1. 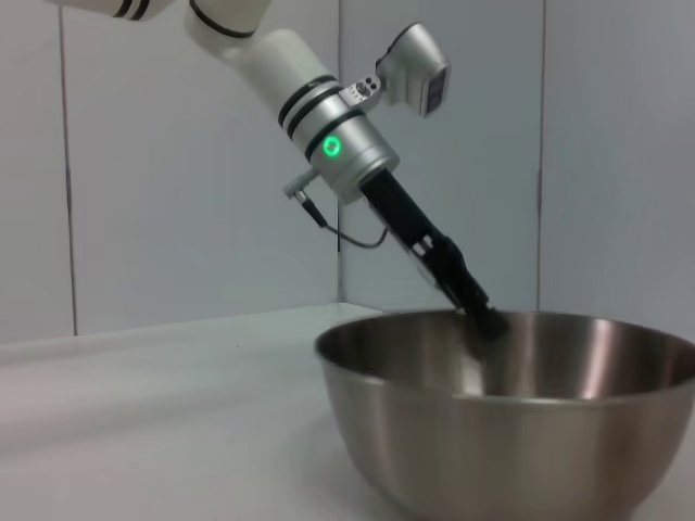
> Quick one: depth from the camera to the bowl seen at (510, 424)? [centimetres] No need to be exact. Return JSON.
{"value_cm": 30}
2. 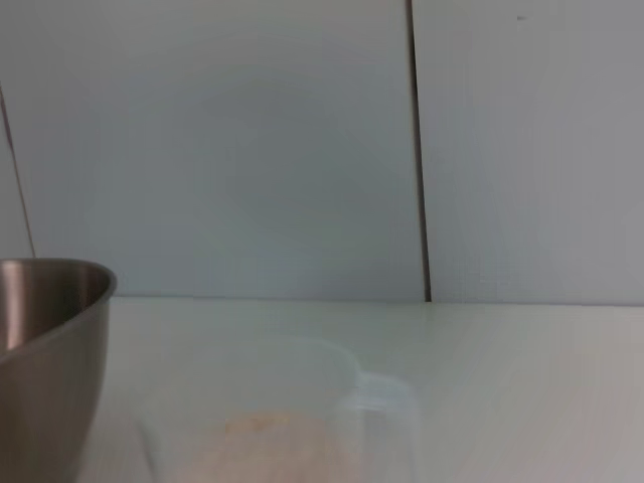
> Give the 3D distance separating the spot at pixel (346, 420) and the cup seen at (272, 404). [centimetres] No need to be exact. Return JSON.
{"value_cm": 5}
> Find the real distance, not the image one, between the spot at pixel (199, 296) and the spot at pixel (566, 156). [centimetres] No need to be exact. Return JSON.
{"value_cm": 34}
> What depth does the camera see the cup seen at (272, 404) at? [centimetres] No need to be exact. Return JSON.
{"value_cm": 35}
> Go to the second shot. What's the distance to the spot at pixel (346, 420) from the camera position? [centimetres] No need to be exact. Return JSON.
{"value_cm": 33}
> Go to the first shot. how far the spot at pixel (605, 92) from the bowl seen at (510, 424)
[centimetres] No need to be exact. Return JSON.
{"value_cm": 46}
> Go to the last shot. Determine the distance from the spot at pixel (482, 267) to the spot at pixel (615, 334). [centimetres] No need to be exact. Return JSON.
{"value_cm": 11}
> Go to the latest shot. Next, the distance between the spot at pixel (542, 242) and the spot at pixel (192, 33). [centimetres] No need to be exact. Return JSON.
{"value_cm": 32}
